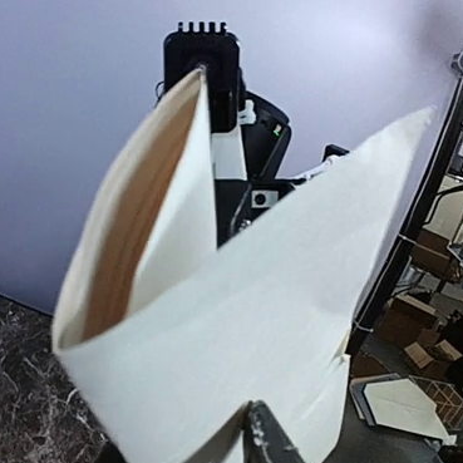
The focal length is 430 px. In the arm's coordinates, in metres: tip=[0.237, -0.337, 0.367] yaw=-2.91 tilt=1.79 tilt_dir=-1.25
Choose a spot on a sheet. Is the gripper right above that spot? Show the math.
Sheet: at (177, 331)
Spot straight below the gripper: (198, 421)
Gap right in the image ≈ -0.016 m
Gap up in the image ≈ -0.019 m (measured in the arm's xy plane; from this camera angle, the point appears above the landing spot)
Image right, in the arm's axes = (cos(yaw), sin(yaw)) = (cos(-2.91), sin(-2.91)) = (-0.973, -0.230)
Image up, in the arm's axes = (-sin(yaw), cos(yaw)) = (0.230, -0.973)
Move = gap right × image right + gap up × image up = -0.016 × (-0.973, -0.230) + (-0.019) × (0.230, -0.973) = (0.011, 0.022) m
New position = tip + move = (0.237, -0.337) + (0.011, 0.022) = (0.248, -0.315) m
Length of the move = √(0.011² + 0.022²) = 0.025 m
Lined up (within 0.02 m)? 0.025 ≥ 0.02, so no
